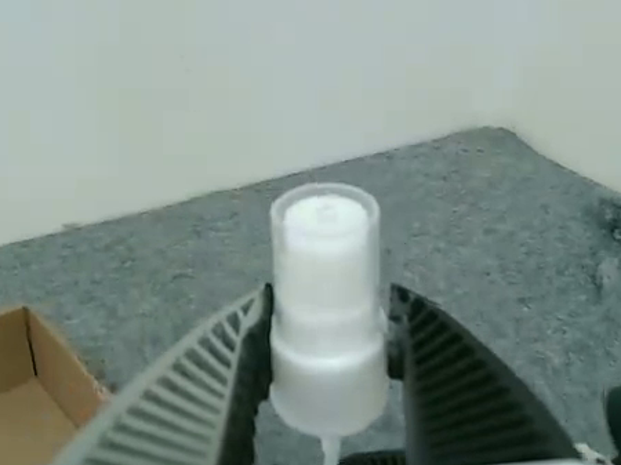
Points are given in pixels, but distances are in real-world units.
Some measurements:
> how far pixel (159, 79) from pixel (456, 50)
Estimated: 37.0 cm.
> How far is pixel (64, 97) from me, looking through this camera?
It's roughly 47.3 cm from the lens.
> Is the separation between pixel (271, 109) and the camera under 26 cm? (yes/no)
No
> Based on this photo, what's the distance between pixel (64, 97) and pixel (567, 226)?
Close to 47.1 cm.
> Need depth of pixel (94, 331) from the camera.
About 43.1 cm.
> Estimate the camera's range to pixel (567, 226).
I'd say 61.1 cm.
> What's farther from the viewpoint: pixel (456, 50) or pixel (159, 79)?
Pixel (456, 50) is further.
